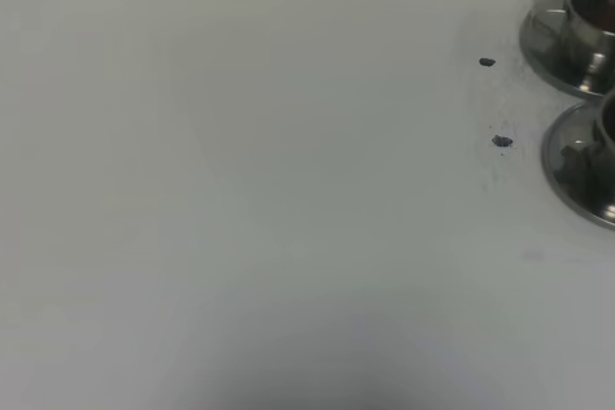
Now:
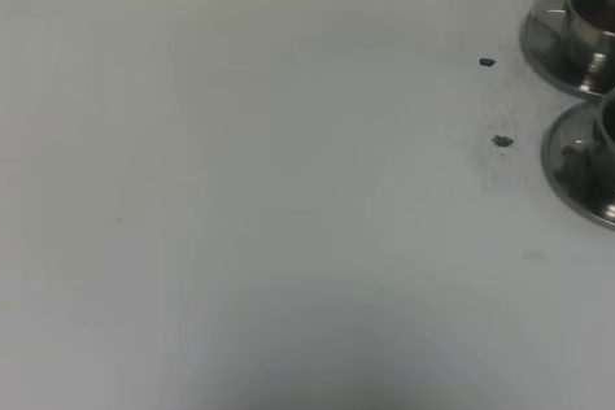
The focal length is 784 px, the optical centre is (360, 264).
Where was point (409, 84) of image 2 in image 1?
[409, 85]
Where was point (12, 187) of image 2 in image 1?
[12, 188]
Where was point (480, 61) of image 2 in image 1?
[480, 61]
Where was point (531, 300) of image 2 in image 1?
[530, 300]
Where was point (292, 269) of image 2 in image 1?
[292, 269]
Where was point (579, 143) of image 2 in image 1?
[578, 143]
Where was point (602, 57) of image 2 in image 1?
[602, 57]
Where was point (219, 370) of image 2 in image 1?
[219, 370]
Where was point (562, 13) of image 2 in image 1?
[562, 13]
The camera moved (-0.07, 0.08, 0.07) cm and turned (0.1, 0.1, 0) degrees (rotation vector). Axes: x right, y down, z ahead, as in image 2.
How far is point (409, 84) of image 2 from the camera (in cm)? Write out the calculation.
Same point in image 1: (409, 85)
Lens distortion: small
Without the rotation = (409, 85) rotated by (-0.1, -0.1, 0) degrees = (408, 86)
Disparity in y = 86 - 84 = 2 px, too small to triangulate
Depth ~ 46.0 cm
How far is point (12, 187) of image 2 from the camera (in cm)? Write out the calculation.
Same point in image 1: (12, 188)
Lens distortion: small
Without the rotation = (12, 188) rotated by (-0.1, -0.1, 0) degrees = (10, 189)
Disparity in x = 10 - 12 = -2 px, too small to triangulate
Depth ~ 40.3 cm
